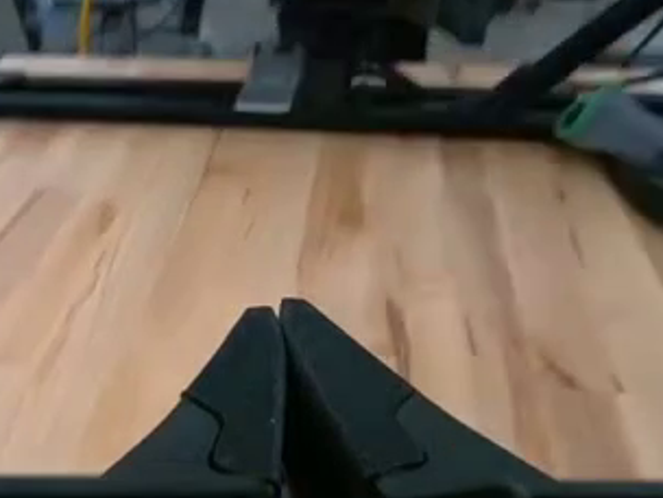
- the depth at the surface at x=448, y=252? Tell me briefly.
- I'd say 19 inches.
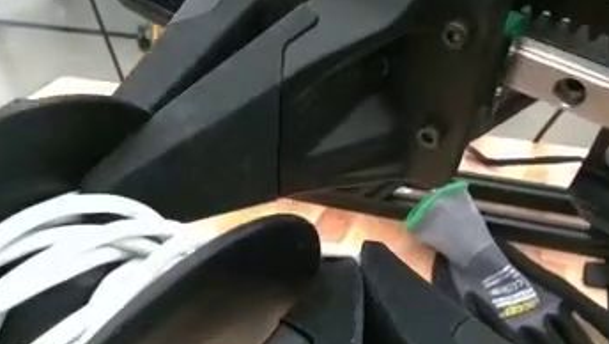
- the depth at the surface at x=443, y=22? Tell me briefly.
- I'd say 5 inches.
